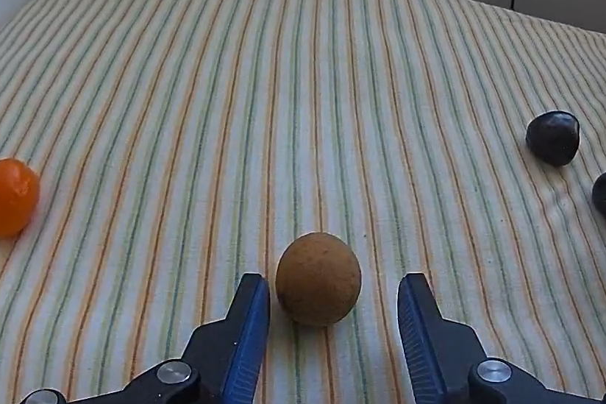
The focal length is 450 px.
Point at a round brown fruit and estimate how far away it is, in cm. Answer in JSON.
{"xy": [319, 279], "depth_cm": 11.8}
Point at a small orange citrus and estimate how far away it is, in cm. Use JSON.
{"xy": [6, 197], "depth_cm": 12.2}
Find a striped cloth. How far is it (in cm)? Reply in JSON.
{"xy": [195, 93], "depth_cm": 18.7}
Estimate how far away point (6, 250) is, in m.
0.125
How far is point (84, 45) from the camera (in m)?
0.201
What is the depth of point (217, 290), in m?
0.130
